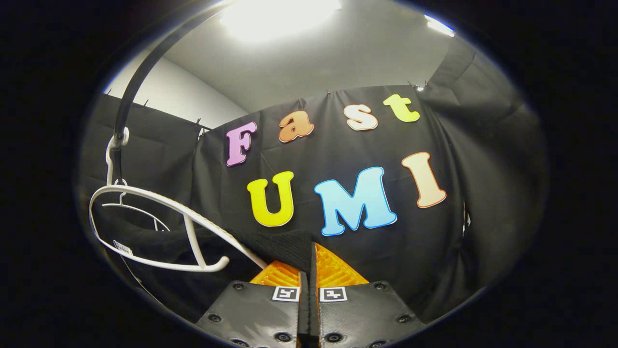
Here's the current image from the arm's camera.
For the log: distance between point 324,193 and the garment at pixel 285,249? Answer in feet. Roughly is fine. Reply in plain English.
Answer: Around 2 feet.
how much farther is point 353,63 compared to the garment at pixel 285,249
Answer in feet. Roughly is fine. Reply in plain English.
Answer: By about 5 feet.
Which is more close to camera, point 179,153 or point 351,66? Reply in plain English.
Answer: Point 179,153 sits closer.
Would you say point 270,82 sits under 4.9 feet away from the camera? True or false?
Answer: false
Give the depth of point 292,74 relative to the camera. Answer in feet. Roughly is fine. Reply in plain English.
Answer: 6 feet, roughly.
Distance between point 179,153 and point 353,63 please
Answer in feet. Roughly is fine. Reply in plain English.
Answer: Around 9 feet.
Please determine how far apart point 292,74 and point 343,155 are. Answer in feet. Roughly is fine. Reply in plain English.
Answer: They're about 7 feet apart.
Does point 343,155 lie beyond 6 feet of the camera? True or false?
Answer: false
